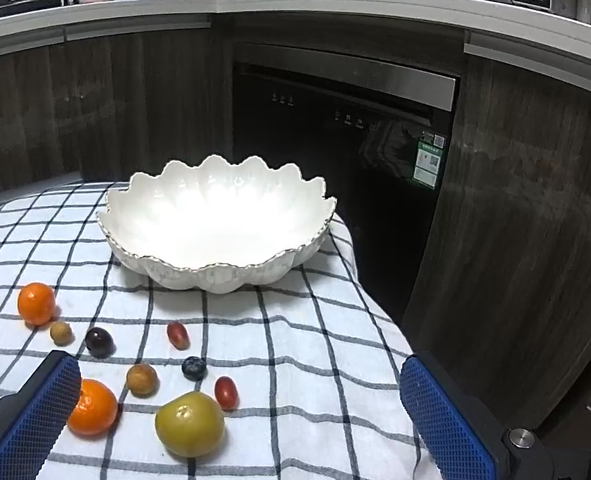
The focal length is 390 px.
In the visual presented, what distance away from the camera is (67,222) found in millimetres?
511

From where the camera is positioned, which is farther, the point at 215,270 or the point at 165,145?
the point at 165,145

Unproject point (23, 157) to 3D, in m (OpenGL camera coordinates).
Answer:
(-0.593, 0.186, -0.694)

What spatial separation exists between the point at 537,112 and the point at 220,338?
464 millimetres

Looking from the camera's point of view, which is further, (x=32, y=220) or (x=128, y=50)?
(x=128, y=50)

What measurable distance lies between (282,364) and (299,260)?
118 mm

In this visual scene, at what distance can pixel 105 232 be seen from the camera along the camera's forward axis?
391 millimetres

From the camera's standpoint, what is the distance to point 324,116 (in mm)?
724

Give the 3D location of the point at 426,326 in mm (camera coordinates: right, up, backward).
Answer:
(242, -155, -669)

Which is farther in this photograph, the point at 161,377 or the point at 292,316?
the point at 292,316

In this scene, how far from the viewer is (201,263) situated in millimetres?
448

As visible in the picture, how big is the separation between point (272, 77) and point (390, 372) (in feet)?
2.246

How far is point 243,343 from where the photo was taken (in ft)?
1.151

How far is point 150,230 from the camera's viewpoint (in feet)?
1.615

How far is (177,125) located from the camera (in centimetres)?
92.2

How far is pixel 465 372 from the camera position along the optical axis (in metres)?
0.617

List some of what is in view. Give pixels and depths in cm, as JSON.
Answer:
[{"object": "yellow-green apple", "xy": [189, 424], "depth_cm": 22.9}, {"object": "checked cloth", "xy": [298, 434], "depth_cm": 26.8}, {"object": "built-in oven", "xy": [349, 155], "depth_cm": 71.0}, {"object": "white scalloped bowl", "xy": [215, 222], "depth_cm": 53.5}, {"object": "blueberry", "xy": [194, 367], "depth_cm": 30.7}]

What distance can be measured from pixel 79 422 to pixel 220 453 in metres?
0.107
